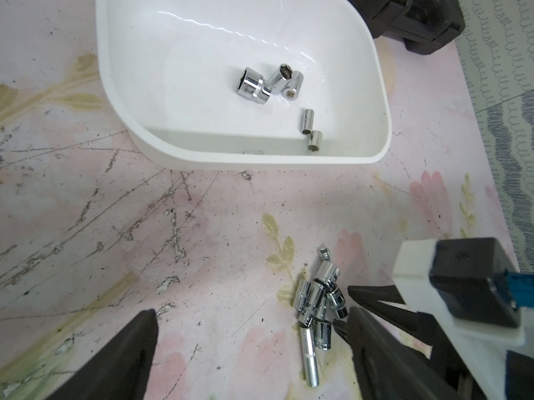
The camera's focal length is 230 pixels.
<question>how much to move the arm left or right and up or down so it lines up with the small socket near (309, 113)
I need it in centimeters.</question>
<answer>right 6.4cm / up 4.8cm</answer>
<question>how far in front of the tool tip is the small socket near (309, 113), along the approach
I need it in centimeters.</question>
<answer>20.4cm</answer>
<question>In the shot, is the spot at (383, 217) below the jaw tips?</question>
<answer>no</answer>
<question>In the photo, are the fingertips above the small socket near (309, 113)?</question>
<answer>no</answer>
